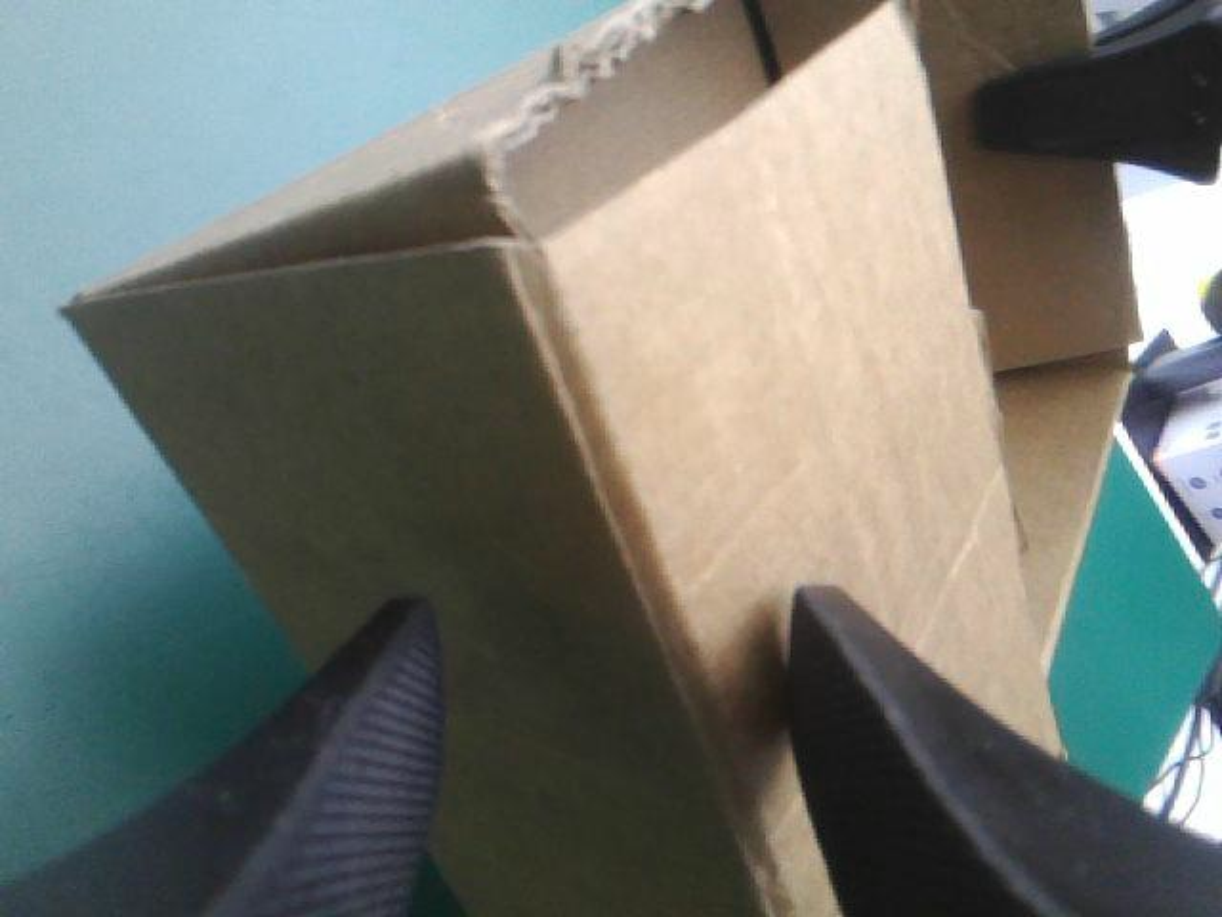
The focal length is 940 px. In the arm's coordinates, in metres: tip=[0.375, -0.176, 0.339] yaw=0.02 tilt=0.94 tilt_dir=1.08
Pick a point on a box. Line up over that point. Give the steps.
Box: pixel (604, 362)
Spot straight below the gripper: (616, 659)
Error right in the image ≈ -0.021 m
Error up in the image ≈ 0.024 m
Image right, in the arm's axes = (cos(yaw), sin(yaw)) = (cos(0.02), sin(0.02)) = (1.000, 0.020)
Image up, in the arm's axes = (-sin(yaw), cos(yaw)) = (-0.020, 1.000)
Move = error right × image right + error up × image up = -0.021 × (1.000, 0.020) + 0.024 × (-0.020, 1.000) = (-0.021, 0.024) m
New position = tip + move = (0.375, -0.176) + (-0.021, 0.024) = (0.354, -0.152) m
Length of the move = √((-0.021)² + 0.024²) = 0.032 m
Lined up before the move (within 0.02 m)? 0.032 ≥ 0.02, so no
